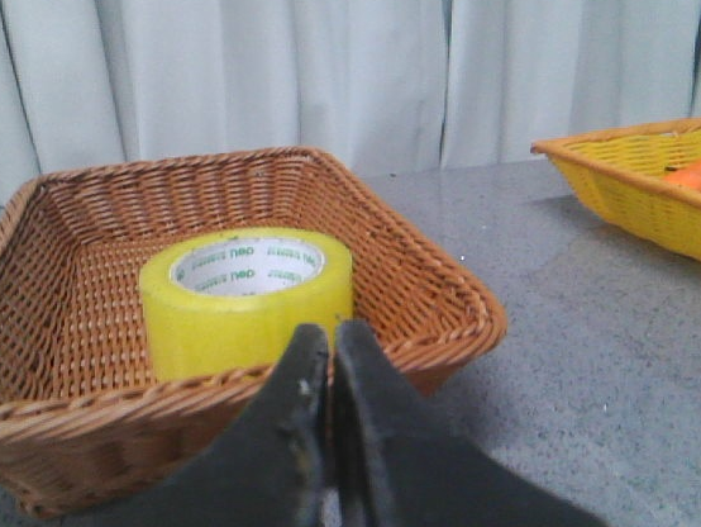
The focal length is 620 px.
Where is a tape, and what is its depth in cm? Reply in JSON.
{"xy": [244, 270], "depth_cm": 36.7}
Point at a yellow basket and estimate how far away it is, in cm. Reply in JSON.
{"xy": [613, 169], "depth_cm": 46.4}
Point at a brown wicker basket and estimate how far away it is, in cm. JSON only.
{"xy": [9, 330], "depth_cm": 32.1}
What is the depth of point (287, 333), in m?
0.286
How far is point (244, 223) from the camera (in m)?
0.532
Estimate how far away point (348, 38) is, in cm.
64.8
